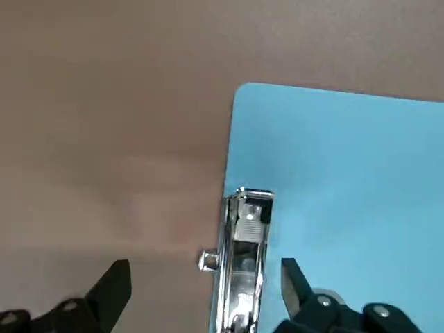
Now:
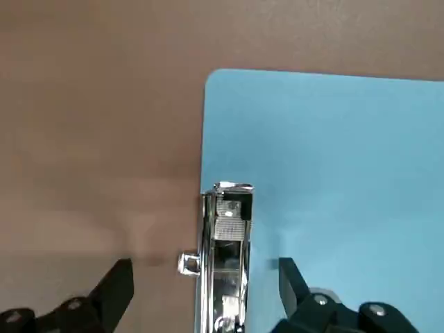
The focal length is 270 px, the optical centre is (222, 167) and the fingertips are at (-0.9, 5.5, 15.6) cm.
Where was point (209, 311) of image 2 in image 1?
[225, 307]
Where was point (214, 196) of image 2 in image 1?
[237, 200]
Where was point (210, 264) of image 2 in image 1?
[229, 262]
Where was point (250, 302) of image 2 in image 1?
[264, 300]
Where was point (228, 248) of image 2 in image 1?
[246, 247]
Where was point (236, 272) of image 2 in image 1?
[252, 271]
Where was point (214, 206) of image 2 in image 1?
[236, 209]
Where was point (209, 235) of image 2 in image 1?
[230, 236]
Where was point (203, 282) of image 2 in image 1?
[221, 279]
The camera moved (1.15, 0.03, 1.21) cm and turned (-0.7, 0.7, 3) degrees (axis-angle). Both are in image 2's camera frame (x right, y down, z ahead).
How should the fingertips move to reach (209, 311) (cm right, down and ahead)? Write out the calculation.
In image 1: (225, 307)
Lens distortion: small
Corrected for the turn = (225, 307) rotated by (0.7, -0.7, -3) degrees = (229, 303)
Shift in x = 229 - 209 = 20 px
Pixels from centre = 229 - 222 = 7 px
Depth = (focal length * move right - pixels from centre * move ahead) / shift = (270 * 1.15 - 7 * 1.21) / 20 = (310.5 - 8.47) / 20 = 302.03 / 20 = 15.1 cm
Right of the camera ≈ -0.8 cm
Down from the camera ≈ 8.2 cm
From the fingertips = (right, down, depth) - fingertips = (-0.8, 8.2, 15.1) - (-0.9, 5.5, 15.6) = (0.1, 2.7, -0.5) cm
Would closing now pinch that exact spot? no
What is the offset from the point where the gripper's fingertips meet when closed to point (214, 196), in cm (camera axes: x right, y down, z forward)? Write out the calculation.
In image 1: (237, 200)
Lens distortion: small
Corrected for the turn = (237, 200) rotated by (0.7, -0.7, -3) degrees = (235, 196)
Shift in x = 235 - 214 = 21 px
Pixels from centre = 235 - 222 = 13 px
Depth = (focal length * move right - pixels from centre * move ahead) / shift = (270 * 1.15 - 13 * 1.21) / 21 = (310.5 - 15.73) / 21 = 294.77 / 21 = 14.0 cm
Right of the camera = (x - centre x) * depth / focal length = (214 - 222) * 14.0 / 270 = -0.4 cm
Down from the camera = (y - centre y) * depth / focal length = (196 - 167) * 14.0 / 270 = 1.5 cm
From the fingertips = (right, down, depth) - fingertips = (-0.4, 1.5, 14.0) - (-0.9, 5.5, 15.6) = (0.5, -4.0, -1.6) cm
Would closing now pinch that exact spot? no
